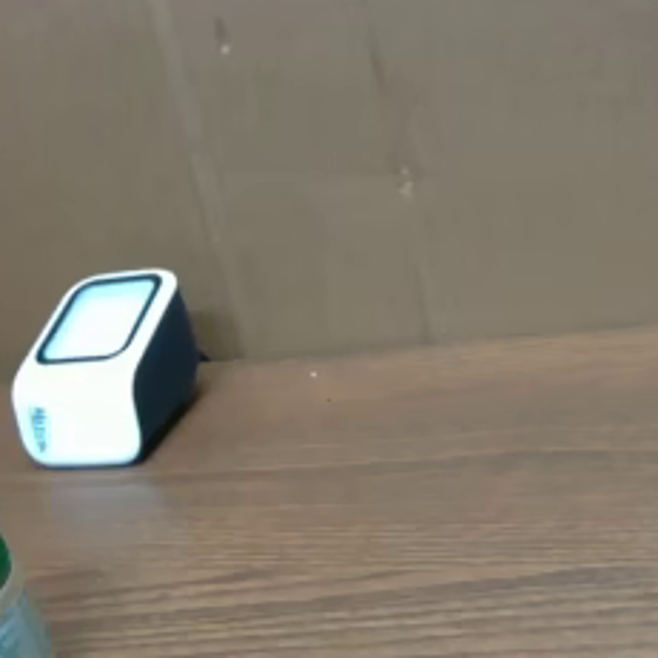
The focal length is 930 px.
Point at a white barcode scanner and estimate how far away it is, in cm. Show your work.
Pixel: (101, 391)
Edges: (21, 368), (195, 368)
Span in pixels = 195 - 21 = 174 px
Physical span ≈ 11.1 cm
Depth = focal length * physical span / span in pixels = 930 * 11.1 / 174 = 59.3 cm
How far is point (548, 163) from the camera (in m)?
0.580
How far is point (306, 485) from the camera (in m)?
0.514
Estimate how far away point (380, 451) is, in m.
0.530
